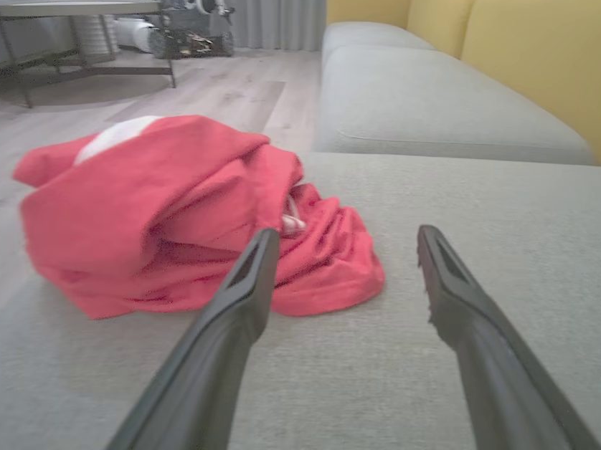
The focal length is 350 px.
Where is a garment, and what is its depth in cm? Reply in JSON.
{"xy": [174, 214], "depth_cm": 20.4}
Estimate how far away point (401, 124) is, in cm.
67.9
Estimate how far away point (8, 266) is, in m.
0.775
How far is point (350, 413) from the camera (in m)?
0.192
